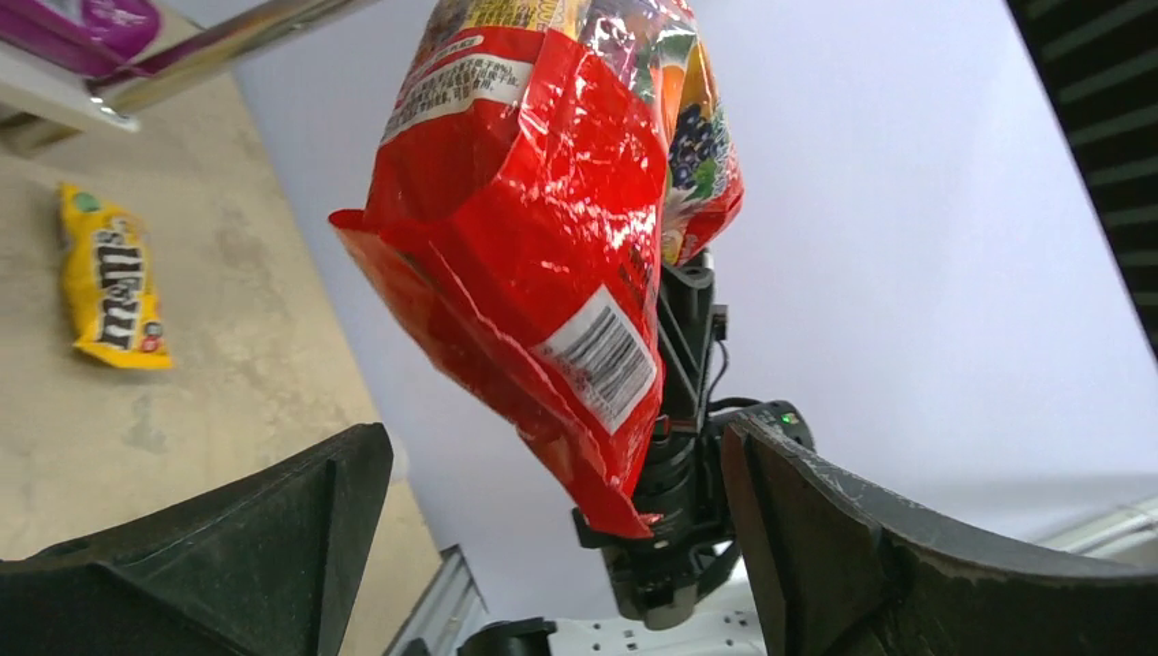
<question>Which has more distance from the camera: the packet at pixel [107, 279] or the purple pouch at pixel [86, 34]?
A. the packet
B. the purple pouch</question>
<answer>A. the packet</answer>
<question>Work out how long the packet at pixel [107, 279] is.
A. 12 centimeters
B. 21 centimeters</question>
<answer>A. 12 centimeters</answer>
